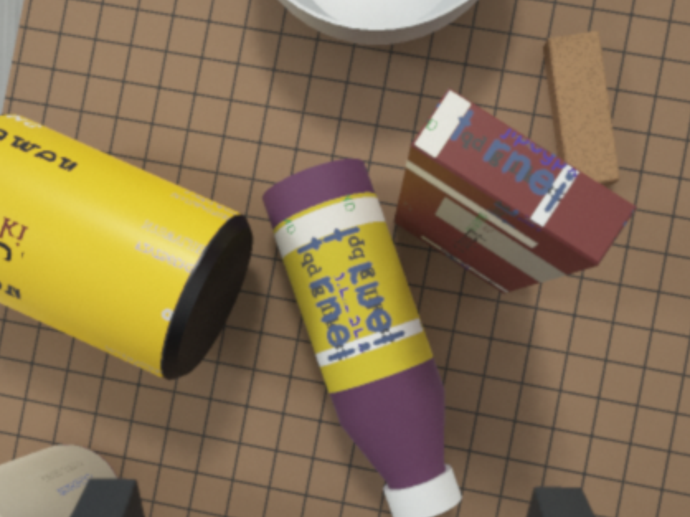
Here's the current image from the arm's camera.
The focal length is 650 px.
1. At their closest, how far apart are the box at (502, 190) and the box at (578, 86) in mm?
35
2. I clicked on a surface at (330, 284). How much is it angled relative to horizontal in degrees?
17
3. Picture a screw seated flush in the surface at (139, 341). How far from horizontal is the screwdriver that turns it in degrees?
50
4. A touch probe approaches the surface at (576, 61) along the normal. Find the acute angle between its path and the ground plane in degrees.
90
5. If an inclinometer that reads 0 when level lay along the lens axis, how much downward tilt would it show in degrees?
83
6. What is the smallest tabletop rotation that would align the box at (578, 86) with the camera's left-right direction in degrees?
83
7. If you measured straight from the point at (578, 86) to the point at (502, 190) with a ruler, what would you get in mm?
145
